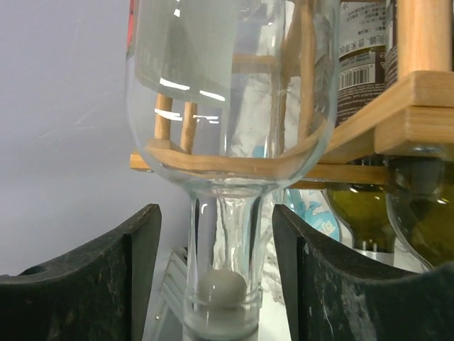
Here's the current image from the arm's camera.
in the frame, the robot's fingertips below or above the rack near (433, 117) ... below
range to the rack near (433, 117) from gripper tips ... 10 centimeters
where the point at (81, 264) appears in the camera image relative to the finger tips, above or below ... below
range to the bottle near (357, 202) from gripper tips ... 13 centimeters
